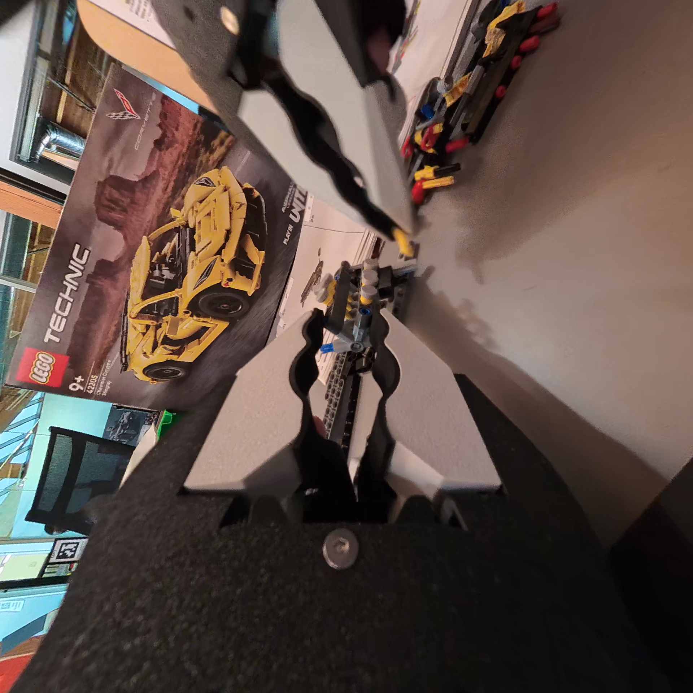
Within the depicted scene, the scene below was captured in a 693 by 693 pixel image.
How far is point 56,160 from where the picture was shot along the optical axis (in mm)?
3530

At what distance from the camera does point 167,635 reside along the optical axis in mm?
41

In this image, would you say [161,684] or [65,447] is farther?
[65,447]

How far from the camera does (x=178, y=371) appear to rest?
15.63 inches

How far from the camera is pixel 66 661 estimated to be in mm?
40

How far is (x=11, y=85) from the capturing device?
246.5 centimetres

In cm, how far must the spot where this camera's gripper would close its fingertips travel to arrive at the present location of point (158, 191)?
35.7

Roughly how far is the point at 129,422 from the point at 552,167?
7.676 feet

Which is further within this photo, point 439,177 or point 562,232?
point 439,177

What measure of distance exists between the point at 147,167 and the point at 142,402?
0.293 metres

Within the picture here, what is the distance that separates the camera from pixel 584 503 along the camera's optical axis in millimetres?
93

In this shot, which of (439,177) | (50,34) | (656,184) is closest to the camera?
(656,184)

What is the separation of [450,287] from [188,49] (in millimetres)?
173

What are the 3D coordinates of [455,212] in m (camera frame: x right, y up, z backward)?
(0.068, 0.084, -0.182)

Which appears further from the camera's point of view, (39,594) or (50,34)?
(50,34)

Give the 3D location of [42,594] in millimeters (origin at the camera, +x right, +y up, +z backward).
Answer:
(-2378, -1938, -2271)

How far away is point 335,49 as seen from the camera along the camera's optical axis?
0.359ft

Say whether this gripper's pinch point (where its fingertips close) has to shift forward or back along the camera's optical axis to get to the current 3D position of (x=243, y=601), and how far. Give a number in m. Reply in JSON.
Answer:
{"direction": "back", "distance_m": 0.109}

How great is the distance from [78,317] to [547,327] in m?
0.458

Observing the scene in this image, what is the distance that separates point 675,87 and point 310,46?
134mm

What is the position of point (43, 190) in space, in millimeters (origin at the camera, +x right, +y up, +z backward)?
(-1186, 612, -1140)

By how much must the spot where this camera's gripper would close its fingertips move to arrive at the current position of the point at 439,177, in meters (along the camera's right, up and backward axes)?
(0.063, 0.099, -0.043)

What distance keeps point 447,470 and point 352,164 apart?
136 millimetres

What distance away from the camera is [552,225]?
5.02 inches

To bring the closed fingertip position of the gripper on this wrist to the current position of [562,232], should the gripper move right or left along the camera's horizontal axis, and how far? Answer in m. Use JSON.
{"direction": "right", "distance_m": 0.091}

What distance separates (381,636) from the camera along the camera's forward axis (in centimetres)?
4.1

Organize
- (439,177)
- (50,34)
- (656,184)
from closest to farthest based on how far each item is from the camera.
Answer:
(656,184)
(439,177)
(50,34)
